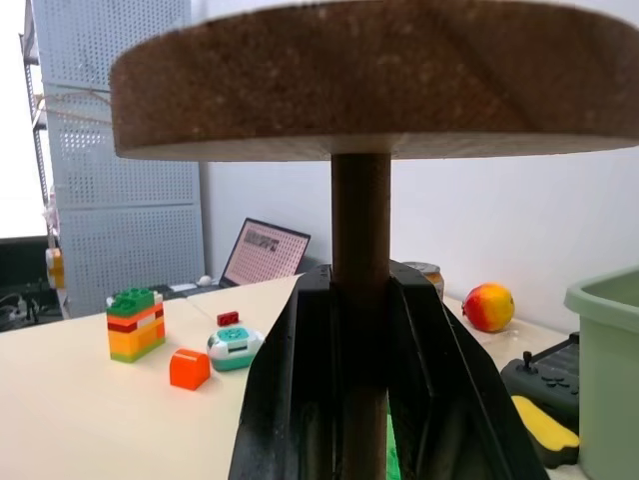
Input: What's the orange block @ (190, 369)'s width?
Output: 4.4 centimeters.
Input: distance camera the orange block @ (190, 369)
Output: 44.8 centimeters.
